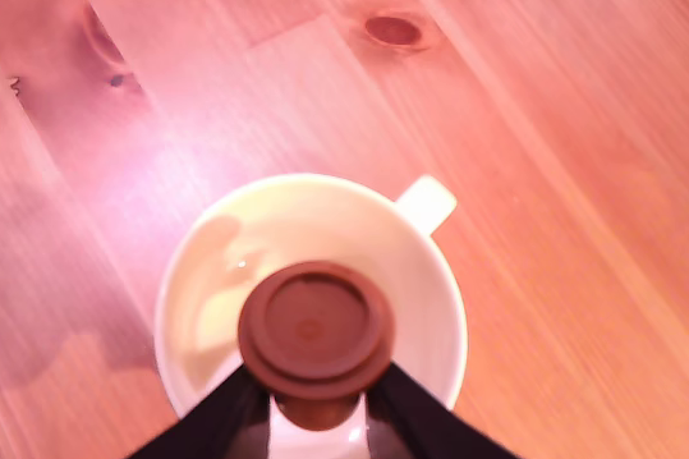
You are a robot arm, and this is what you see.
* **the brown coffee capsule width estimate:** 2.5 centimetres
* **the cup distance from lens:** 16.4 centimetres
